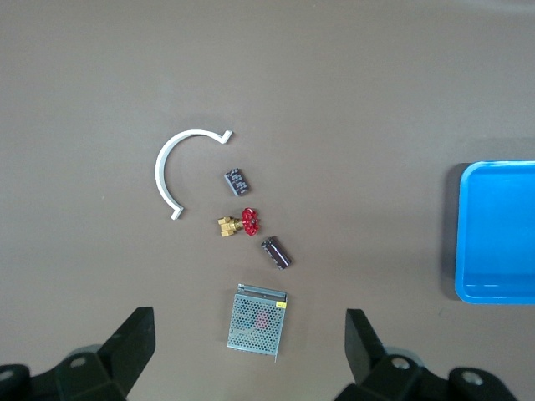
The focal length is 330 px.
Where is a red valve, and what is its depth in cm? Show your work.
Pixel: (249, 220)
Endpoints: (250, 208), (250, 235)
Size in the image = 235 − 208 = 27 px
Physical size ≈ 4.9 cm
Depth = focal length × physical size / size in the image = 330 × 4.9 / 27 = 59.9 cm
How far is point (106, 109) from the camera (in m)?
0.622
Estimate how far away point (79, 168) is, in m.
0.638
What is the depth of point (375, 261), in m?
0.629
